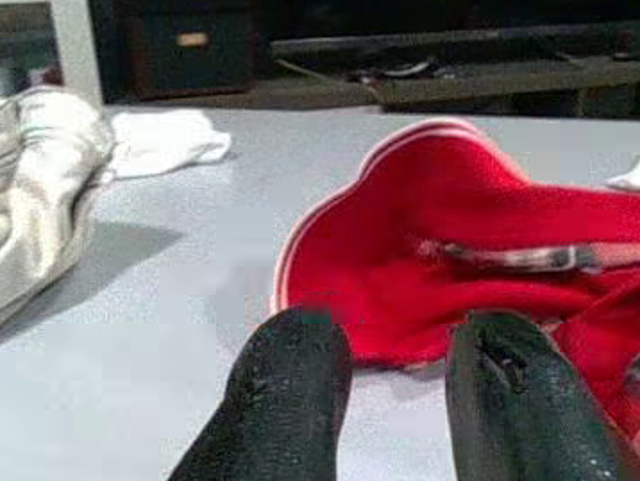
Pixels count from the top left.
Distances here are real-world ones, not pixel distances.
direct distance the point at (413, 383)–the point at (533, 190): 11 centimeters
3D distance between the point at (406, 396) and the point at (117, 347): 15 centimeters
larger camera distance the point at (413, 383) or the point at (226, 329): the point at (226, 329)
